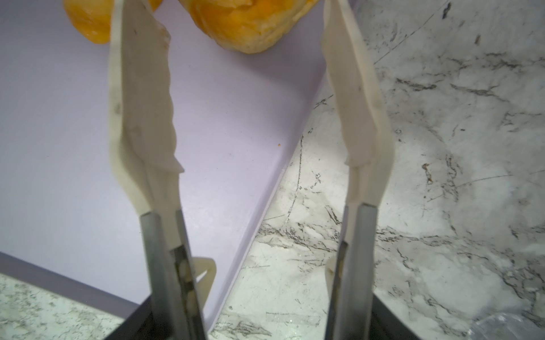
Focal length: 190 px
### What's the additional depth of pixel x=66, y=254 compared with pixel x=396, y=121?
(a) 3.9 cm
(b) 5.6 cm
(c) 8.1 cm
(a) 3.9 cm

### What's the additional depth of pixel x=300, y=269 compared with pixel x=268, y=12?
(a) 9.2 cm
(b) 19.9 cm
(a) 9.2 cm

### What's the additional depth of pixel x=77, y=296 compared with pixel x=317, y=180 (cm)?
2.8 cm

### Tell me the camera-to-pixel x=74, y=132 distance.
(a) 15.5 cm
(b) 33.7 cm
(a) 15.5 cm

